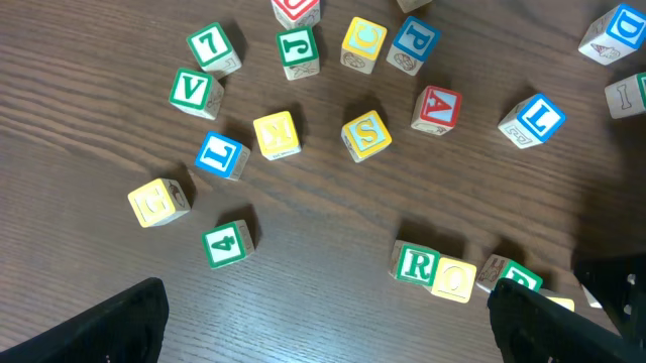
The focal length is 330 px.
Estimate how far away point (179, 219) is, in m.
0.286
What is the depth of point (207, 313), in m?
0.280
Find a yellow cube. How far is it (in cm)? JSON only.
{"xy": [159, 205], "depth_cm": 25.6}
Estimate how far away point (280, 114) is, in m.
0.259
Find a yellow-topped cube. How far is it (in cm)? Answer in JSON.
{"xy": [366, 137], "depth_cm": 25.9}
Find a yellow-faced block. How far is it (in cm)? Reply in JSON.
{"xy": [456, 271], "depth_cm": 25.1}
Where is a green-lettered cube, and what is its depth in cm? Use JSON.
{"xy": [227, 241], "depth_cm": 25.4}
